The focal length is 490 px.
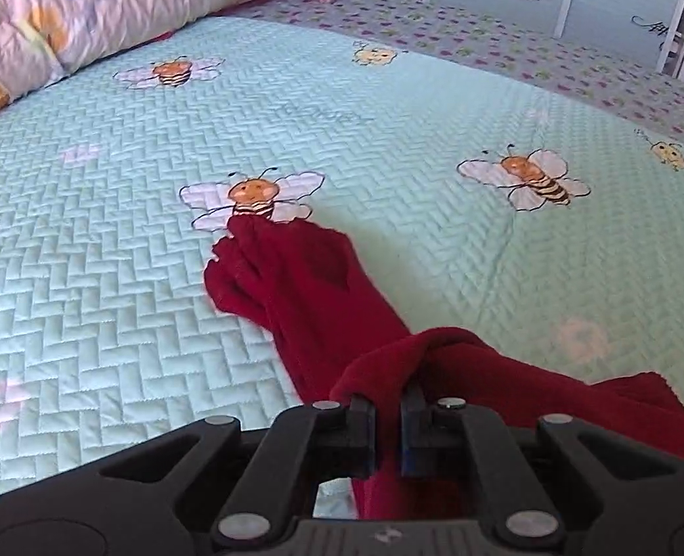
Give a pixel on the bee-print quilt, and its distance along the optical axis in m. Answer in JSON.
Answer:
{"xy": [98, 188], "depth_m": 0.454}

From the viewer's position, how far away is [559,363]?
1.090 ft

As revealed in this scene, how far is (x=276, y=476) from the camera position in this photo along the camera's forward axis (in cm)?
7.3

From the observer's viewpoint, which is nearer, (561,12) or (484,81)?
(484,81)

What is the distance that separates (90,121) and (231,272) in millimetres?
386

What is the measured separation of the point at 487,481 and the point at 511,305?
330 millimetres

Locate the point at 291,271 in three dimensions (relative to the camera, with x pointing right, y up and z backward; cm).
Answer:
(-3.5, 0.4, -33.4)

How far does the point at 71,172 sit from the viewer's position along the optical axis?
47.3 centimetres

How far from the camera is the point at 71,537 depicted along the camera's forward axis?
54 mm

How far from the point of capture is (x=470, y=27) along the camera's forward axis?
114.2cm

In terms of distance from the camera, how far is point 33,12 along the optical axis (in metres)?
0.55

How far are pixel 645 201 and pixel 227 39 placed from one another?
766 millimetres

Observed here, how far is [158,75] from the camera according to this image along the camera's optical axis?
669 millimetres

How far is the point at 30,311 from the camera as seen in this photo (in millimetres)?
319

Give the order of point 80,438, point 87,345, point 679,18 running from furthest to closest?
point 679,18 > point 87,345 > point 80,438

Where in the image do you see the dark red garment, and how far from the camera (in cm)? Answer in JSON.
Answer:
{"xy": [328, 293], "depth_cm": 32.5}

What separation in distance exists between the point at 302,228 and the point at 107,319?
0.16 meters

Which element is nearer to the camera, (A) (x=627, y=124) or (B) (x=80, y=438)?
(B) (x=80, y=438)

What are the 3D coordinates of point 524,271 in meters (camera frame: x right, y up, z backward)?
(0.161, 0.006, -0.411)
